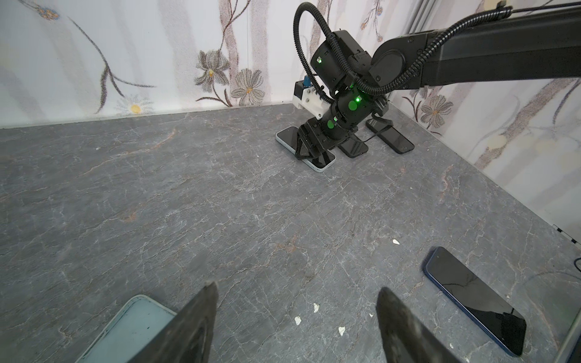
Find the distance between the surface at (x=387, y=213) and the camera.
16.4 inches

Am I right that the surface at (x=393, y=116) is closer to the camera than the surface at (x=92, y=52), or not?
No

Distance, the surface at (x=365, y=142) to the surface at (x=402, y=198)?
7.4 inches

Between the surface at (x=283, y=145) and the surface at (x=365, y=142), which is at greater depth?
The surface at (x=365, y=142)

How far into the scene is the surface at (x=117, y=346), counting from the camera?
8.7 inches

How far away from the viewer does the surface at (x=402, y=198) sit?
17.8 inches

